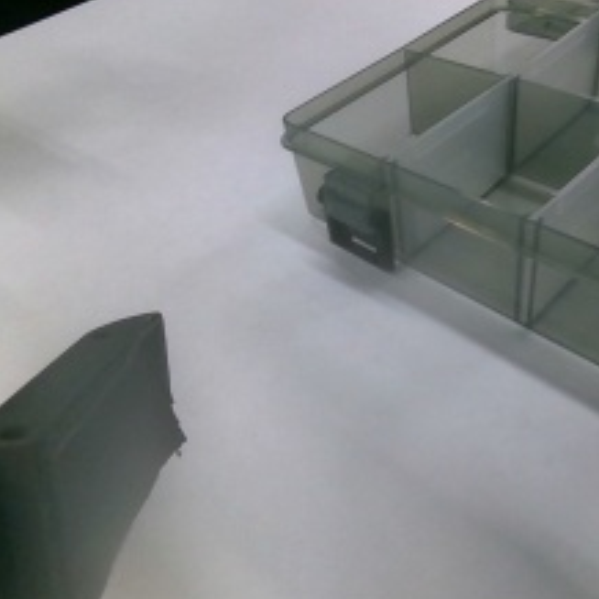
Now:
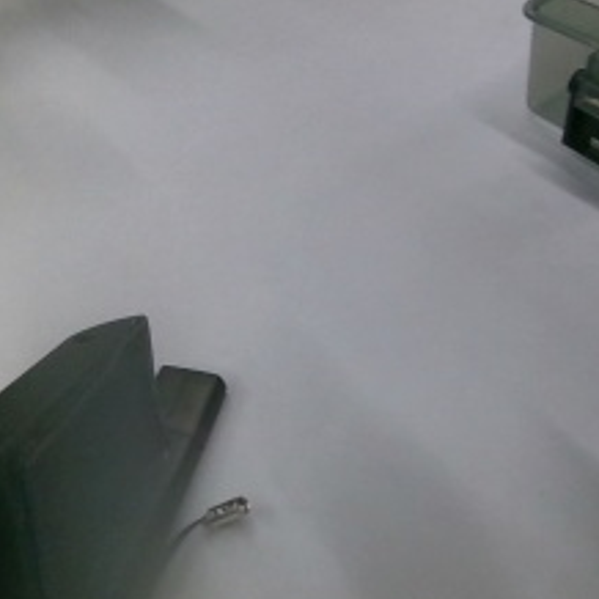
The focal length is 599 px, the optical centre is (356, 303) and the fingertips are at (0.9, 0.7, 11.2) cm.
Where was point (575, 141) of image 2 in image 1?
[339, 240]
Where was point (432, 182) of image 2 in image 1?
[230, 287]
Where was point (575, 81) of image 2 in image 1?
[321, 194]
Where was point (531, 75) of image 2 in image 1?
[304, 189]
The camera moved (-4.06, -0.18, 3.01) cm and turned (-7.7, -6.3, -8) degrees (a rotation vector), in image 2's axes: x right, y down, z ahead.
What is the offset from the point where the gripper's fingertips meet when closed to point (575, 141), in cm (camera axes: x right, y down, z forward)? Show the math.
Match in image 1: (339, 240)
Lens distortion: small
Corrected for the turn = (339, 240) rotated by (7.7, 6.3, 8) degrees = (420, 160)
Shift in x = 420 - 575 = -155 px
Pixels from centre = 420 - 356 = 64 px
Depth = (focal length * move right - pixels from centre * move ahead) / shift = (599 * (-4.06) - 64 * 3.01) / (-155) = (-2431.94 - 192.64) / (-155) = -2624.58 / (-155) = 16.9 cm
Right of the camera = (x - centre x) * depth / focal length = (575 - 356) * 16.9 / 599 = 6.2 cm
Down from the camera = (y - centre y) * depth / focal length = (141 - 303) * 16.9 / 599 = -4.6 cm
Offset = (right, down, depth) - fingertips = (6.2, -4.6, 16.9) - (0.9, 0.7, 11.2) = (5.3, -5.3, 5.7) cm
If I closed now, would that point be between the fingertips? no
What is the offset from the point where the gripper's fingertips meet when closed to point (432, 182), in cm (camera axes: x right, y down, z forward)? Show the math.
Match in image 1: (230, 287)
Lens distortion: small
Corrected for the turn = (230, 287) rotated by (7.7, 6.3, 8) degrees = (305, 194)
Shift in x = 305 - 432 = -127 px
Pixels from centre = 305 - 356 = -51 px
Depth = (focal length * move right - pixels from centre * move ahead) / shift = (599 * (-4.06) - (-51) * 3.01) / (-127) = (-2431.94 - (-153.51)) / (-127) = -2278.43 / (-127) = 17.9 cm
Right of the camera = (x - centre x) * depth / focal length = (432 - 356) * 17.9 / 599 = 2.3 cm
Down from the camera = (y - centre y) * depth / focal length = (182 - 303) * 17.9 / 599 = -3.6 cm
Offset = (right, down, depth) - fingertips = (2.3, -3.6, 17.9) - (0.9, 0.7, 11.2) = (1.4, -4.3, 6.7) cm
If I closed now, would that point be between the fingertips? no
